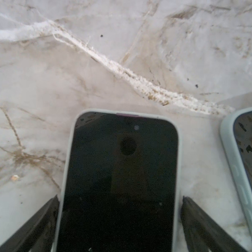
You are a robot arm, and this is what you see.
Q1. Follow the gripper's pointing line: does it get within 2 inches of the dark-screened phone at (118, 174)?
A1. yep

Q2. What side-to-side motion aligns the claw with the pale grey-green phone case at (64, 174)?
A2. My estimate is 35 millimeters left.

